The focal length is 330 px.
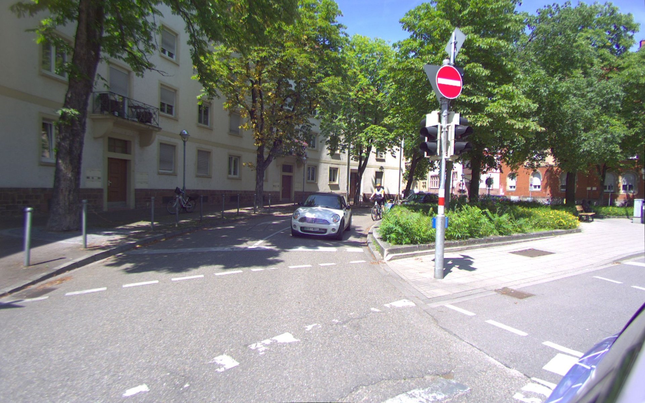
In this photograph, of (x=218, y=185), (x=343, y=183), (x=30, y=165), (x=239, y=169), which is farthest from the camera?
(x=343, y=183)

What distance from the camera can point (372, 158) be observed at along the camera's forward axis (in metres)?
36.8

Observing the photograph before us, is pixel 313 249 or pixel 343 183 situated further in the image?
pixel 343 183

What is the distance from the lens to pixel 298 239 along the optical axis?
9.83 meters

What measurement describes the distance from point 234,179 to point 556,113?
1982 centimetres

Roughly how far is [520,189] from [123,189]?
4961 cm

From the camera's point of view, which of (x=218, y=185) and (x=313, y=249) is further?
(x=218, y=185)

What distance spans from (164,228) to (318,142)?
886 inches

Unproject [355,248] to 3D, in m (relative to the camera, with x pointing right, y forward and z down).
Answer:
(1.00, 8.98, 1.31)

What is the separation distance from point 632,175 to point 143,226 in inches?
2081

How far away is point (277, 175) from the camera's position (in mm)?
28054

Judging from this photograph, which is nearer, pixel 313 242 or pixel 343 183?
pixel 313 242

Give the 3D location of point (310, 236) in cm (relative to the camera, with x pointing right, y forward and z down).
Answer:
(-25, 1056, 118)

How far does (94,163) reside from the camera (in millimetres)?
14105

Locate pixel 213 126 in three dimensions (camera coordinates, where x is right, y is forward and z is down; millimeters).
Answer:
(-6894, 21858, -4467)

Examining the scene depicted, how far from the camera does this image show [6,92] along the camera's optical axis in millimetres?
10531

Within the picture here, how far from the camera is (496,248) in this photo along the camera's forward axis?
925 centimetres

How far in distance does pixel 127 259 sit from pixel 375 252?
18.1 feet

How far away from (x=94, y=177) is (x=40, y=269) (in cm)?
987

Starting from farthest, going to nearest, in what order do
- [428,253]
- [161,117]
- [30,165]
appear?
1. [161,117]
2. [30,165]
3. [428,253]

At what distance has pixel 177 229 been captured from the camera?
10.6m

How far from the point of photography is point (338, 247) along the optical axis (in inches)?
351

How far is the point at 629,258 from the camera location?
8.69m
